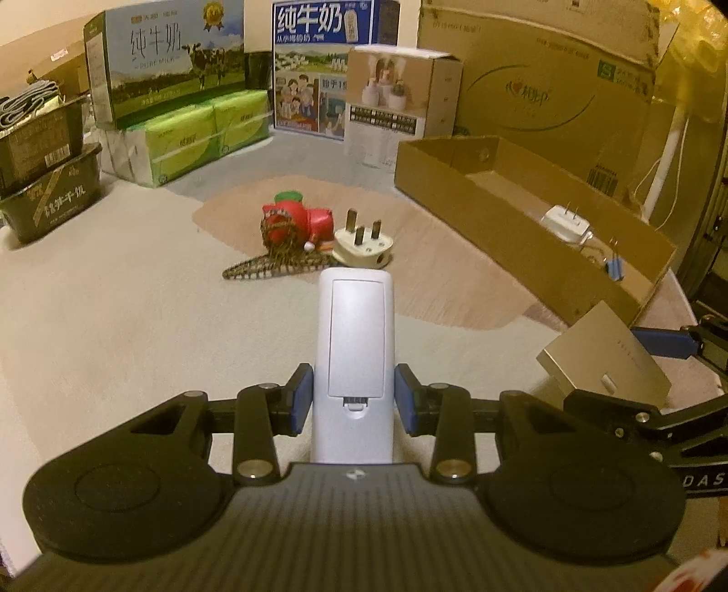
Looking through the camera, the spot at <389, 244> is about 12.1 in away.
Between the spot at <72, 320> and the spot at <263, 201>, the one lying at greater depth is the spot at <263, 201>.
The spot at <272, 176> appears at a camera distance of 17.9 in.
